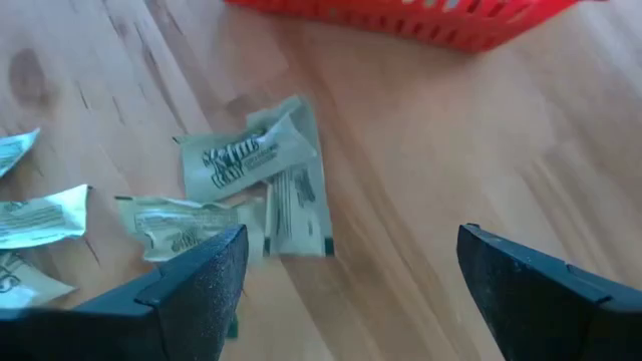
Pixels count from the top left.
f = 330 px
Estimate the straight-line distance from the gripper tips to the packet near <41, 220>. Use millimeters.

126 millimeters in a straight line.

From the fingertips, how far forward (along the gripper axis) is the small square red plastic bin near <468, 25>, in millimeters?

35 millimeters in the pointing direction.

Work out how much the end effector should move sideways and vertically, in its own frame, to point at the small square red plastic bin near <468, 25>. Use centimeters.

The sideways and vertical offset from the gripper's axis to the small square red plastic bin near <468, 25> is 4.1 centimeters right and 6.7 centimeters up.

